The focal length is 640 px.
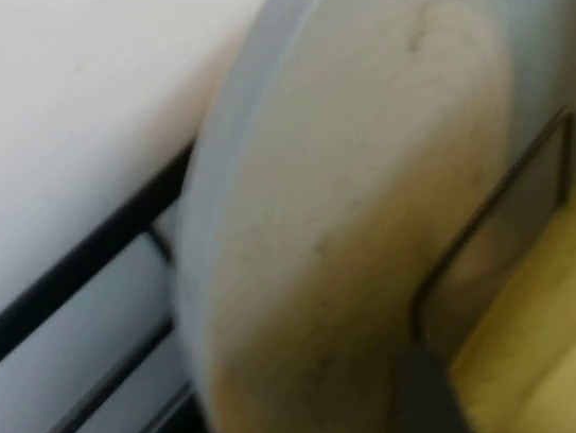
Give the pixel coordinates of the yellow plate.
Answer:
(558,331)

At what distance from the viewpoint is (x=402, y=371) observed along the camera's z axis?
0.333ft

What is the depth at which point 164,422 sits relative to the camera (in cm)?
29.9

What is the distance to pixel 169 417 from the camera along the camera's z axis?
0.30 m

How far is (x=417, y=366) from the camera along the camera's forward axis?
0.10 metres

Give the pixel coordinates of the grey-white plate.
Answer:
(362, 213)

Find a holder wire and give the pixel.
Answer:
[477, 217]

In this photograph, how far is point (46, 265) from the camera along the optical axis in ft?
0.69

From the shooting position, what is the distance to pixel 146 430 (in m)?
0.30

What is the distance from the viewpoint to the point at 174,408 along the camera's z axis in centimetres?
30.3
